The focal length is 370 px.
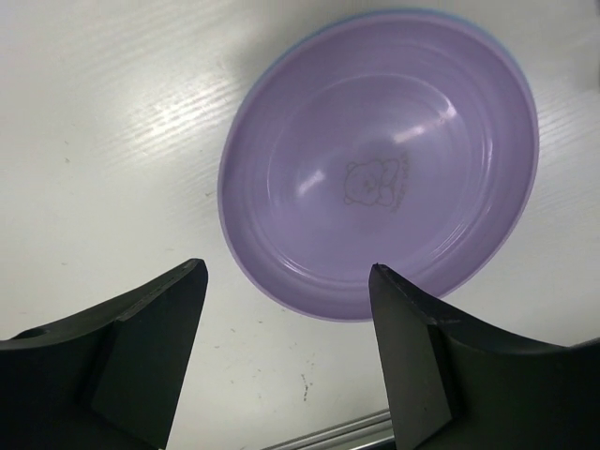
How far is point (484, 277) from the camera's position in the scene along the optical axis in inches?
12.62

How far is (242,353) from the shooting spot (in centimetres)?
35.2

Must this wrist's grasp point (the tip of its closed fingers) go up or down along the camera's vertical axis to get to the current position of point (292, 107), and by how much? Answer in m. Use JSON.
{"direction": "up", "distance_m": 0.084}

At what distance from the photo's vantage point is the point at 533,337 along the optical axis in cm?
35.7

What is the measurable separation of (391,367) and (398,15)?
15.9 centimetres

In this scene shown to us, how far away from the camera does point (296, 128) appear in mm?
215

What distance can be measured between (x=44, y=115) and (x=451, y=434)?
290 millimetres

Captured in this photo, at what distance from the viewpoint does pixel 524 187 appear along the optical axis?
0.238 meters

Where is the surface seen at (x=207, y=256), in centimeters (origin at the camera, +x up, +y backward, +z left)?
(-2.3, -30.0, 7.5)

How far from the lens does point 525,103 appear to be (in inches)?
8.24

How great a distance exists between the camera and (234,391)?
14.79 inches

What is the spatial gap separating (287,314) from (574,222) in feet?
0.827

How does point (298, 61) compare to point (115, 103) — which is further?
point (115, 103)

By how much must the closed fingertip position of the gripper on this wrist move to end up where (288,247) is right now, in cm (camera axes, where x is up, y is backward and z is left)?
(0.4, -9.8, 0.2)

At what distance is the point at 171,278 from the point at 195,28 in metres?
0.177

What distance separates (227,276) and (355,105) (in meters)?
0.174

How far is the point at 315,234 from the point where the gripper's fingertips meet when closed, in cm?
10.2

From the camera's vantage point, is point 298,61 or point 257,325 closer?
point 298,61

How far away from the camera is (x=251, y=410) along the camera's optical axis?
390mm

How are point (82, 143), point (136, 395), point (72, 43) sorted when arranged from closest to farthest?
point (136, 395)
point (72, 43)
point (82, 143)

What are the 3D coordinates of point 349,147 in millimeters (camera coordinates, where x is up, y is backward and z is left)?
(50, -227, -30)

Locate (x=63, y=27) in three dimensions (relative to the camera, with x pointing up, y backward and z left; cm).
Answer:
(12.3, -22.2, 14.5)

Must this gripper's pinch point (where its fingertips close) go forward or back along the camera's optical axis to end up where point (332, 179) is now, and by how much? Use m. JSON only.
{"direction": "forward", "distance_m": 0.085}

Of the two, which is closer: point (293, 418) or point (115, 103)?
point (115, 103)

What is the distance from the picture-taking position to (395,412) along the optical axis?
10.9 centimetres

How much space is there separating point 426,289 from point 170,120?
0.219m

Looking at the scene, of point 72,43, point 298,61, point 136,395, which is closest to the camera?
point 136,395
